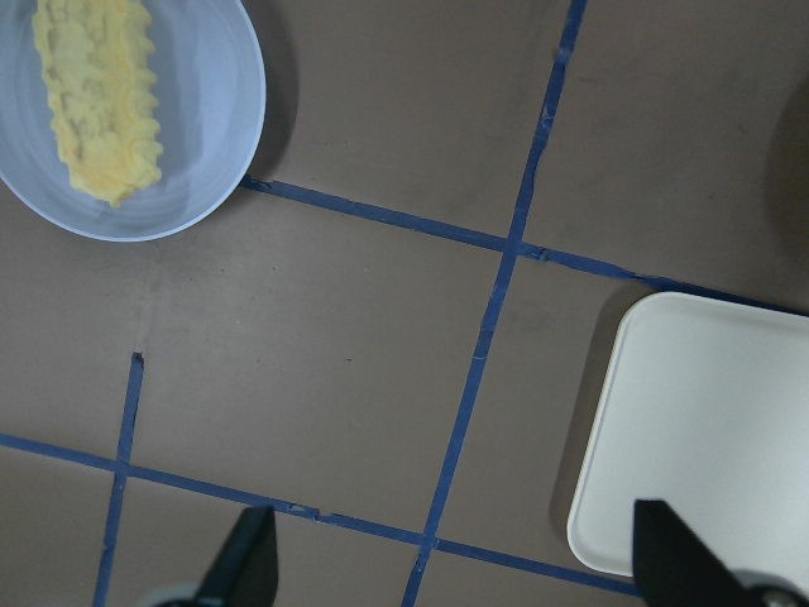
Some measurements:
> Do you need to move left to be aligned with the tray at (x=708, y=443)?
No.
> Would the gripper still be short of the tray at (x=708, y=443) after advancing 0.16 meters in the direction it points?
Yes.
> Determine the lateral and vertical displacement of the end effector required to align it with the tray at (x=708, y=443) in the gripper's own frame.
Right by 0.212 meters and down by 0.077 meters.
